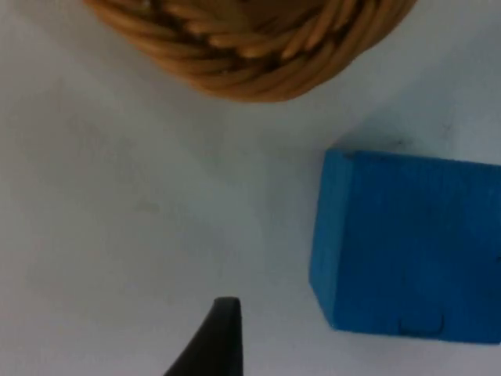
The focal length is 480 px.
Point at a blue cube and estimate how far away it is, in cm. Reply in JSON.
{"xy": [405, 254], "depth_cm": 12.6}
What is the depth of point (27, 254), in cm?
17.7
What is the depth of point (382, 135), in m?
0.17
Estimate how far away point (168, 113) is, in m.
0.17
